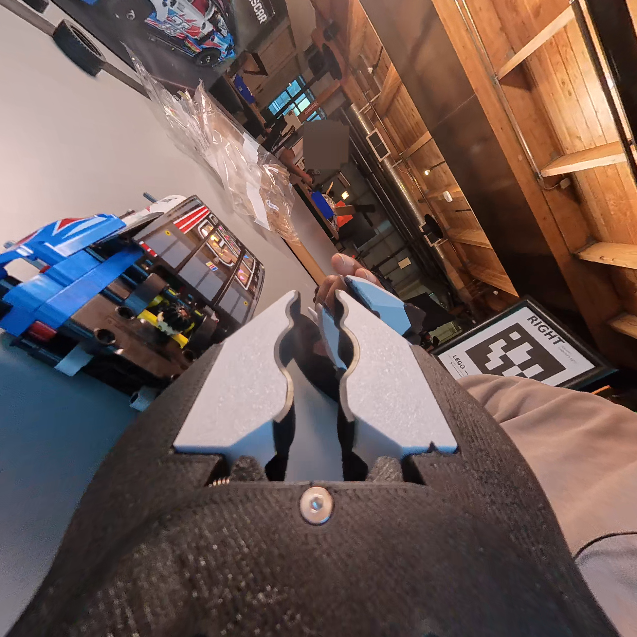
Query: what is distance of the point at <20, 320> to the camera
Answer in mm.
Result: 107 mm
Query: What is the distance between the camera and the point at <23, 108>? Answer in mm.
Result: 202 mm
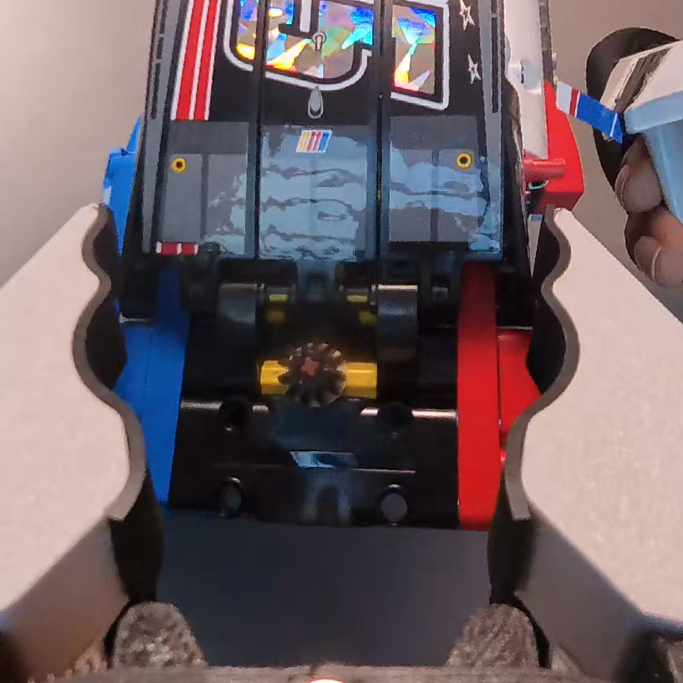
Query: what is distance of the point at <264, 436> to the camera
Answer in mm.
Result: 135 mm
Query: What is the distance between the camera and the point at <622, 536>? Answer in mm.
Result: 72 mm
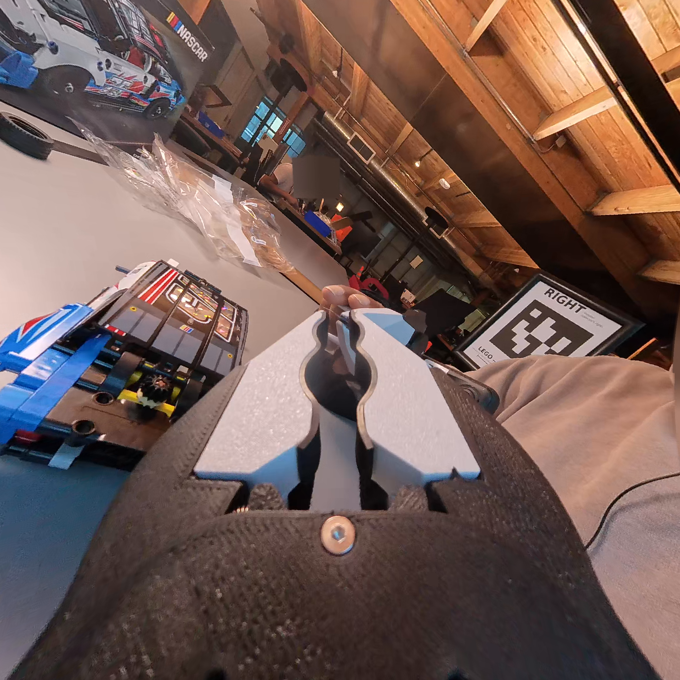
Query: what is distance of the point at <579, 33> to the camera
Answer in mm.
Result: 2007 mm
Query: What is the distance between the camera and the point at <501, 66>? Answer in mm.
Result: 3157 mm
